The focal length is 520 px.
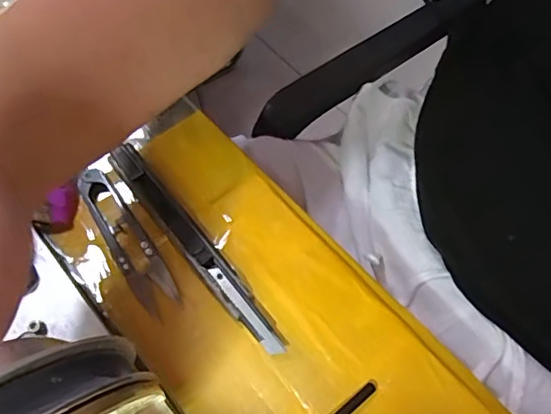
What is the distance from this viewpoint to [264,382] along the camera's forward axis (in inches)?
10.92

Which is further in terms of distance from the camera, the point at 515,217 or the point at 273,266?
the point at 515,217

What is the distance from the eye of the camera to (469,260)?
1.417 feet

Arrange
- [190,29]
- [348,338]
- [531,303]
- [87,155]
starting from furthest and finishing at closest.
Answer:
[531,303] > [348,338] > [190,29] > [87,155]

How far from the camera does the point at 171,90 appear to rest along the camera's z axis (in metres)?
0.272

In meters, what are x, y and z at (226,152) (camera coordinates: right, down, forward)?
(-0.032, -0.035, 0.335)

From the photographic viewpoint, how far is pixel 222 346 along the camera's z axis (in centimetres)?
28.4

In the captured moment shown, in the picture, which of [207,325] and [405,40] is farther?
[405,40]

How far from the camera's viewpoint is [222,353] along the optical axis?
0.928 feet

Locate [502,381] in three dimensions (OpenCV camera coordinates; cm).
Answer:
(14.4, 11.1, 32.8)

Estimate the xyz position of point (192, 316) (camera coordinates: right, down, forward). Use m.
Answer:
(-0.047, 0.062, 0.292)

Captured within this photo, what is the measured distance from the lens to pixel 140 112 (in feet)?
0.834

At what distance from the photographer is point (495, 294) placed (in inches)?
16.33

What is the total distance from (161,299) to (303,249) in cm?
8.8

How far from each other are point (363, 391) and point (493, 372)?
11.2 centimetres

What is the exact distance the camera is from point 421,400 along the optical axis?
0.274m

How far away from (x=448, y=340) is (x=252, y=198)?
6.50 inches

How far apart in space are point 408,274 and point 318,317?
0.104 metres

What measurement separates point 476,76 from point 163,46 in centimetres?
29.6

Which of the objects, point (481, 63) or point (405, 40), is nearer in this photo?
point (481, 63)

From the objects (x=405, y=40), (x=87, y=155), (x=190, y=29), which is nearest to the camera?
(x=87, y=155)

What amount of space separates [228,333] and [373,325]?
8.1 cm

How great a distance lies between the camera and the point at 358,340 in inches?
11.23
